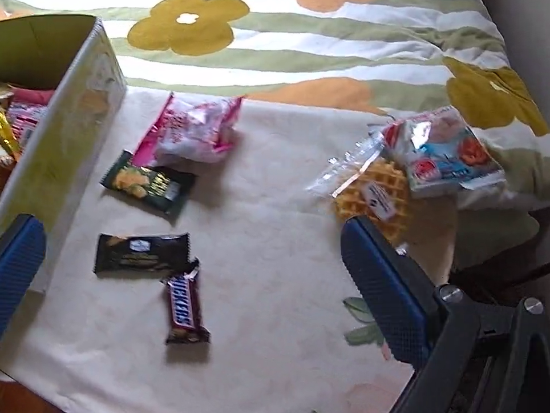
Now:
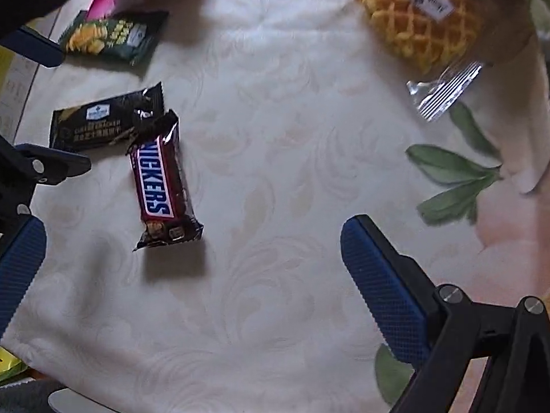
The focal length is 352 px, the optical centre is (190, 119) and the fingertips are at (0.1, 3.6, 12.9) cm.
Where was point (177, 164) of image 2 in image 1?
[197, 294]
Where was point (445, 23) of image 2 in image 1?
[387, 221]
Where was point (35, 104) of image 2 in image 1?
[81, 223]
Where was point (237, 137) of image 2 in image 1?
[237, 281]
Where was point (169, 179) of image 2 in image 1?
[192, 303]
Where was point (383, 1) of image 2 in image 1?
[349, 203]
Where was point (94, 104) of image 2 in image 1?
[137, 239]
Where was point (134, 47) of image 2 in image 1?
[169, 200]
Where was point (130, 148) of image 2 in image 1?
[165, 278]
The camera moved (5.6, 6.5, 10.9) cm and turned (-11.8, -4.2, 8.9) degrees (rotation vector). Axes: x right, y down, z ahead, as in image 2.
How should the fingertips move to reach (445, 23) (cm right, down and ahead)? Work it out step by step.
In image 1: (387, 221)
Lens distortion: too large to triangulate
Estimated depth ≈ 16.5 cm
Right of the camera ≈ 15.5 cm
Down from the camera ≈ -5.8 cm
From the fingertips = (right, down, depth) - fingertips = (15.5, -5.8, 16.5) - (0.1, 3.6, 12.9) = (15.4, -9.4, 3.6) cm
Is that point where the fingertips would close? no
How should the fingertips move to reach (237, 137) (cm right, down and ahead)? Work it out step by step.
In image 1: (237, 281)
Lens distortion: too large to triangulate
Estimated depth ≈ 21.1 cm
Right of the camera = (x - centre x) × depth / focal length = (237 - 190) × 21.1 / 352 = 2.8 cm
Down from the camera = (y - centre y) × depth / focal length = (137 - 119) × 21.1 / 352 = 1.1 cm
From the fingertips = (right, down, depth) - fingertips = (2.8, 1.1, 21.1) - (0.1, 3.6, 12.9) = (2.7, -2.5, 8.2) cm
Is that point where the fingertips would close? no
